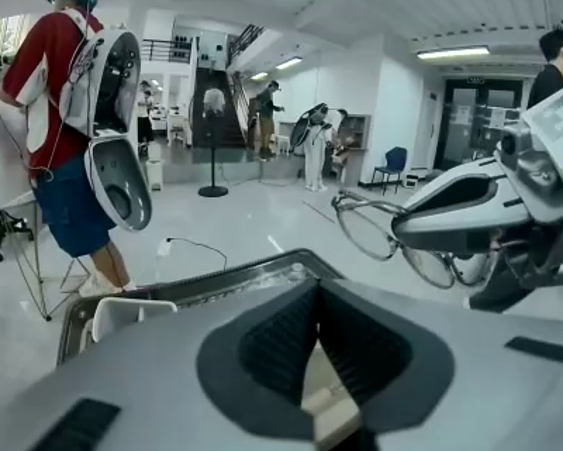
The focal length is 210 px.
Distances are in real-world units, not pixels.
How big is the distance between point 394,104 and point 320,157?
177.8 cm

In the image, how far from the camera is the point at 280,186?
3.413 m

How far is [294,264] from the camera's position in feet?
1.994

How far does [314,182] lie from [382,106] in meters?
1.771

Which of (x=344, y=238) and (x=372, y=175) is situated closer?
(x=344, y=238)

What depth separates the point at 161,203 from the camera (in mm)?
2477

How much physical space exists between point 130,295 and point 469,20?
408.5 cm

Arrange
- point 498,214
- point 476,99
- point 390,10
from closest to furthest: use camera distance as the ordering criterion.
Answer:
1. point 498,214
2. point 390,10
3. point 476,99

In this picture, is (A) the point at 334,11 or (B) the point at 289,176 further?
(B) the point at 289,176

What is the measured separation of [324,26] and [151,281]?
13.973 feet

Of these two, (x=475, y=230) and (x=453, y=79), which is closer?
(x=475, y=230)

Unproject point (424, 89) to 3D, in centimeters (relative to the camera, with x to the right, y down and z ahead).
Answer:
(294.0, -271.0, 313.2)

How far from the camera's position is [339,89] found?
349.4 centimetres

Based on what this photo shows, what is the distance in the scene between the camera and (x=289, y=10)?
2.260 m

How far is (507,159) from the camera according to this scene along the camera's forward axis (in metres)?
0.105

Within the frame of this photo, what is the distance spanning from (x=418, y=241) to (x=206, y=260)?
1698mm

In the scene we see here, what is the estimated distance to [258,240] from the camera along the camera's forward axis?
6.496 ft

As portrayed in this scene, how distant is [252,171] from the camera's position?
3581 millimetres

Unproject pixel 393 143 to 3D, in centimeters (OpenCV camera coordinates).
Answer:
(205.0, -145.7, 331.2)

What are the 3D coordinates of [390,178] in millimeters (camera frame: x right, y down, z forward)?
(2079, -843, 3619)

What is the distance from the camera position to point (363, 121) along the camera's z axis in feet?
10.209

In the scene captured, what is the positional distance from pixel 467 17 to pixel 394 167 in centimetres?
261.9

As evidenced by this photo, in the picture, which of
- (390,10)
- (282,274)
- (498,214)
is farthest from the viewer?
(390,10)
